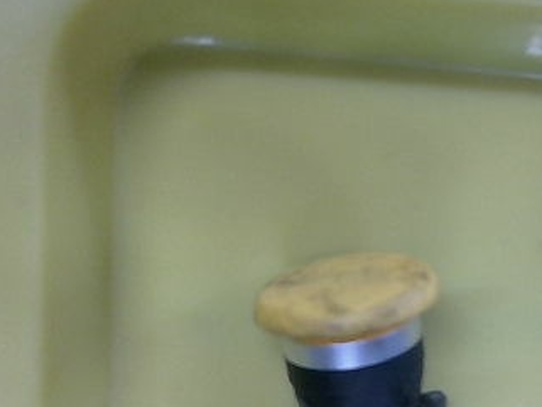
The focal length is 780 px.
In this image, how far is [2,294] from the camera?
0.15 metres

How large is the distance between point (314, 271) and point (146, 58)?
0.06 metres

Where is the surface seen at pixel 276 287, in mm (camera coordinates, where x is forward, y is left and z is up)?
(159, -1, -17)

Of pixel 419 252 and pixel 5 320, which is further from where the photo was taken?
pixel 419 252

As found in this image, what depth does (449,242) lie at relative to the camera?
181 mm

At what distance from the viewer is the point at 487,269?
0.600ft

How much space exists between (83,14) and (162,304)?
0.07 meters

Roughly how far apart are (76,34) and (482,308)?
10.8cm

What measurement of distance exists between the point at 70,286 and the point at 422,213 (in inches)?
3.09

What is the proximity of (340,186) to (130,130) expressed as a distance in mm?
47

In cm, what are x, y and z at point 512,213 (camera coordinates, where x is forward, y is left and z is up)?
(18.2, -5.8, -0.2)

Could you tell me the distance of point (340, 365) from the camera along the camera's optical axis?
150 millimetres

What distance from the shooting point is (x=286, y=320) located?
0.15 meters

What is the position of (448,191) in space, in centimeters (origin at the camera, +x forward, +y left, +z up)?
(18.0, -4.1, 0.3)

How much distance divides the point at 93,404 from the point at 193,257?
3.7 centimetres

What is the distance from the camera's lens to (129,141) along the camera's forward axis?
0.561 feet

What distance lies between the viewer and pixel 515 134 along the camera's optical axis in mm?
180

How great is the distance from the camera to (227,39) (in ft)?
0.54

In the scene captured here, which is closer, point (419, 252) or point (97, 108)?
point (97, 108)

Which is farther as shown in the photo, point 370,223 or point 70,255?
point 370,223

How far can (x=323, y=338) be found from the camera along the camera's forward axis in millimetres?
147
